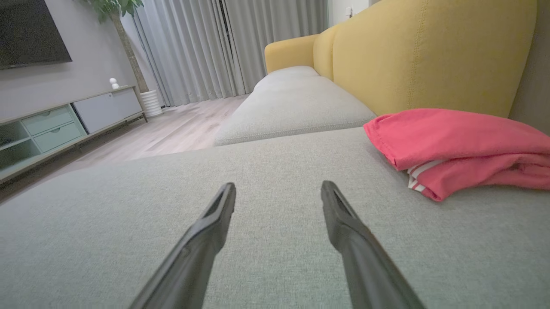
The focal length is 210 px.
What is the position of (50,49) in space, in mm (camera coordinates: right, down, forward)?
(-2153, -1178, 1892)

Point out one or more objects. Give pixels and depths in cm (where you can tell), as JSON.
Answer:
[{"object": "low cabinet", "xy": [65, 125], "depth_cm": 179.9}, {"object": "dark wall-mounted screen", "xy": [30, 34]}, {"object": "white ribbed pot", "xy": [151, 103], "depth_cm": 308.6}]

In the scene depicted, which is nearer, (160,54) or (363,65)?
(363,65)

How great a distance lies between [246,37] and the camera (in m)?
3.268

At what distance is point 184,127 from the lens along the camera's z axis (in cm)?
230.6

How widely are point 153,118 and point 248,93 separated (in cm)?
155.3

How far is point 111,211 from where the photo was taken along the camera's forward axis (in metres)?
0.308

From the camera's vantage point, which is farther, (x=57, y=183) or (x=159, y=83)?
(x=159, y=83)

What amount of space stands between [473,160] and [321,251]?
0.197 m

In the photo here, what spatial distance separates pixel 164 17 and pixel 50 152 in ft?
8.909

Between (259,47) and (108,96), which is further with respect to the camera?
(259,47)

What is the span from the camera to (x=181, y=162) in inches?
16.97

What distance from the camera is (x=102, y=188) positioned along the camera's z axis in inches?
15.25

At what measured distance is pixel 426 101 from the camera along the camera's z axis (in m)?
0.540

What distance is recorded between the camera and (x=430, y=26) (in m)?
0.466

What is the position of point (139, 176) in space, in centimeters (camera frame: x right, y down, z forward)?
(-25.8, 0.9, 40.0)

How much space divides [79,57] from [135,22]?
56.31 inches

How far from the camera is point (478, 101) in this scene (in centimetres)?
51.9
